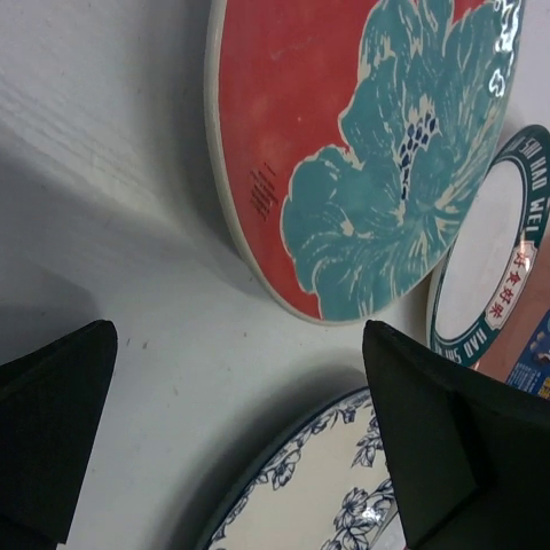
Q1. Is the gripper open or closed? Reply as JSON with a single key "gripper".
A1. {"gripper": "open"}

Q2. What distance along the pointing axis separates the jaws from the red-teal plate at (343, 148)?
A2. about 0.08 metres

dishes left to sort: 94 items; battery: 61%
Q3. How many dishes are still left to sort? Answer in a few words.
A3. 94 items

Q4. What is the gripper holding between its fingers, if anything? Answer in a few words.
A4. Nothing between the fingers

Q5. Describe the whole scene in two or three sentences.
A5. Two dark gripper fingers reach in over a pale, lightly marked surface. Ahead is a red item with a large teal flower on it, and nearer the bottom is a cream plate with a dark blue floral border. At the right edge there is a round item with a green lettered rim, next to something brown and a bit of blue printed material.

